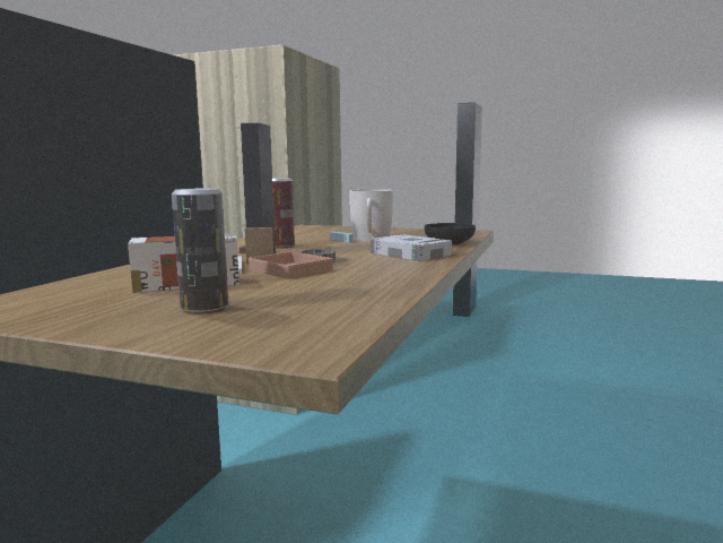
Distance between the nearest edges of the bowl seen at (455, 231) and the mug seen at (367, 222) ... 8 centimeters
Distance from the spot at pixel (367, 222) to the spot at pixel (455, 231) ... 18 centimeters
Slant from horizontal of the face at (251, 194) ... 90°
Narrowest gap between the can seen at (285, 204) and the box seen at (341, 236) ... 10 centimeters
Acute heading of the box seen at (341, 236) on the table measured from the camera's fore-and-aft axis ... 42°
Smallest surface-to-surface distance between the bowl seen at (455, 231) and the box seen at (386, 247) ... 6 centimeters
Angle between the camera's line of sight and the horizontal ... 11°
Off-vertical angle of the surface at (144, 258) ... 0°
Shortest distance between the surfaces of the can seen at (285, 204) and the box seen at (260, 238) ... 15 centimeters
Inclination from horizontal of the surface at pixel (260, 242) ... 90°
